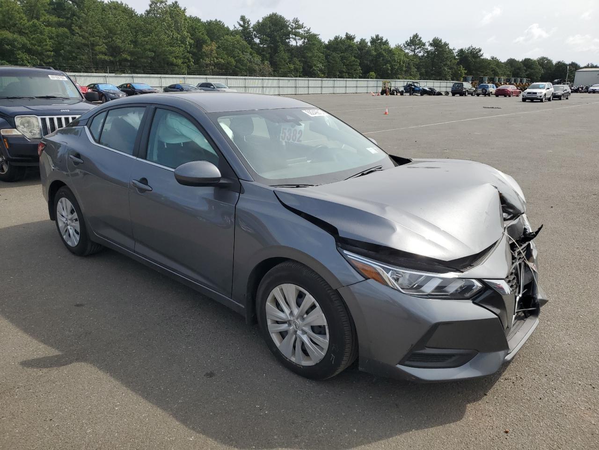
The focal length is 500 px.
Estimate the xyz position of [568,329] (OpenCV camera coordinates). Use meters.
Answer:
(1.94, 0.75, 3.59)

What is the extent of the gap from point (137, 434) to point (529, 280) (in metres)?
2.55

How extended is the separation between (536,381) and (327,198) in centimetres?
167

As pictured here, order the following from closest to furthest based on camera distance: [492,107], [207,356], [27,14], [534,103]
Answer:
[207,356]
[492,107]
[534,103]
[27,14]

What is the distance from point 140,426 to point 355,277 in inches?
54.4

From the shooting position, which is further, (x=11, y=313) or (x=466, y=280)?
(x=11, y=313)

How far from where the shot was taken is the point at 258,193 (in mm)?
3174

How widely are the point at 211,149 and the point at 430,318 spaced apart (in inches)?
75.7

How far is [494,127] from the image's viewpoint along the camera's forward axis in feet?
62.5

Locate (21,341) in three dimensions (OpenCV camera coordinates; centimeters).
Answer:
(-193, 81, 346)

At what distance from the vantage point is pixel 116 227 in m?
4.32

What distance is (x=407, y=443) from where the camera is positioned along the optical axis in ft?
8.23

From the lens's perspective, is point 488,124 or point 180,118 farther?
point 488,124

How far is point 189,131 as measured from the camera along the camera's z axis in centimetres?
372

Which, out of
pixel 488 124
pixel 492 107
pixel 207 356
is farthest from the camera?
pixel 492 107

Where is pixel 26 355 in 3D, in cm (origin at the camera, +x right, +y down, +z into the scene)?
(-181, 86, 330)

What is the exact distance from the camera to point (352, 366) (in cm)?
316

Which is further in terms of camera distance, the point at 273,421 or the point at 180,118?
the point at 180,118

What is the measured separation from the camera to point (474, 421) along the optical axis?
2.66 meters

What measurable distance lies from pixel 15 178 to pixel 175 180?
21.2ft

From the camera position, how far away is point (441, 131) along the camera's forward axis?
56.2ft

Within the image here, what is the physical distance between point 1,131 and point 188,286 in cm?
636

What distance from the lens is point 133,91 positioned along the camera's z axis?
35.2 metres
